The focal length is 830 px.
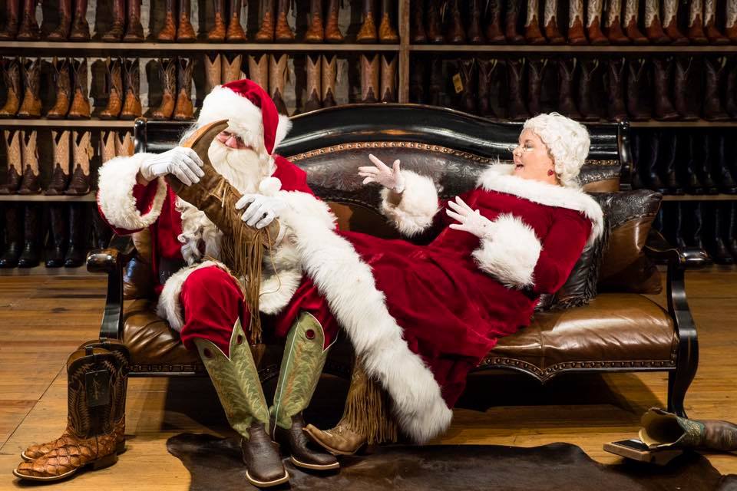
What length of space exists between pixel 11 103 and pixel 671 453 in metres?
3.93

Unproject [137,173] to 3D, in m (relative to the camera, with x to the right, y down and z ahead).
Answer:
(-0.67, -0.21, 2.42)

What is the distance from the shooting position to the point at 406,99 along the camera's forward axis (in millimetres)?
4625

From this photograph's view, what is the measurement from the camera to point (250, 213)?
2.39 m

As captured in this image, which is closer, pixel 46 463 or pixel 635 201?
pixel 46 463

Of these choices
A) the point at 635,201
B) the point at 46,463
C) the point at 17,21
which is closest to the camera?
the point at 46,463

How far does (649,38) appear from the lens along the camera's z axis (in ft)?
15.5

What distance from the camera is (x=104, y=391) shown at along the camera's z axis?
226 centimetres

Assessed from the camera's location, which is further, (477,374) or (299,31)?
(299,31)

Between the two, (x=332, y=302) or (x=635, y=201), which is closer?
(x=332, y=302)

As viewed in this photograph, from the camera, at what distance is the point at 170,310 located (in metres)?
2.39

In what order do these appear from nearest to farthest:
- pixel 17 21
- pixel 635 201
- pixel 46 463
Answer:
1. pixel 46 463
2. pixel 635 201
3. pixel 17 21

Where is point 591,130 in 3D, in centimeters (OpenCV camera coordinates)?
(84, -43, 313)

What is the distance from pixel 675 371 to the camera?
2574 mm

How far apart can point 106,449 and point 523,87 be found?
341cm

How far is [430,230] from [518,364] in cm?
60

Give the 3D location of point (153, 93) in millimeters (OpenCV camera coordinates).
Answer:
(-1282, -907, 4969)

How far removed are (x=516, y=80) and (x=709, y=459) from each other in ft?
9.29

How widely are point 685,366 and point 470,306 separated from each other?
698mm

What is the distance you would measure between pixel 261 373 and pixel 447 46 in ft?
9.01

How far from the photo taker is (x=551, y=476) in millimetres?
2275

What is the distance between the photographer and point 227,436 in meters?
2.54

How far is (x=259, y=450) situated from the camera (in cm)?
222
